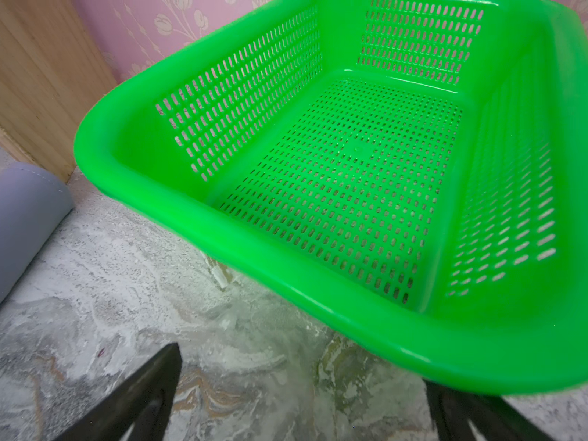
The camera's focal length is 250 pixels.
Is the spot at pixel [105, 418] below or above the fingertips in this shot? below
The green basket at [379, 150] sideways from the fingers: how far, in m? 0.084 m right
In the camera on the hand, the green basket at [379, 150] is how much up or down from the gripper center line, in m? 0.029 m up
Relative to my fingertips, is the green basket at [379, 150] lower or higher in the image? higher
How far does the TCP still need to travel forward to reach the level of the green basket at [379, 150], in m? 0.200 m
